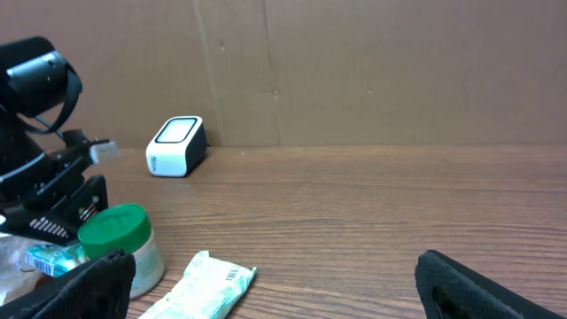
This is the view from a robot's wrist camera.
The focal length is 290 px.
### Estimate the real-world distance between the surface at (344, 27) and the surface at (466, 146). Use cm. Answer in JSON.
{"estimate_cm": 32.9}

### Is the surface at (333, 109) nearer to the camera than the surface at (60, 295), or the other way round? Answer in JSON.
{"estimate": "surface at (60, 295)"}

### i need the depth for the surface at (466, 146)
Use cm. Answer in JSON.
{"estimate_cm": 55.7}

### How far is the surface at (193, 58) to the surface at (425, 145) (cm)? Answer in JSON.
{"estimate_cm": 51.9}

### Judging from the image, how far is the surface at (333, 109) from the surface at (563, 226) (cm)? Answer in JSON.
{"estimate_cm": 38.8}

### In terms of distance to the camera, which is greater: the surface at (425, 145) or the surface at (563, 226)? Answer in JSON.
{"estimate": "surface at (425, 145)"}

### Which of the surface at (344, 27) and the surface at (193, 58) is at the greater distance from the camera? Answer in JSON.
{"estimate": "surface at (193, 58)"}

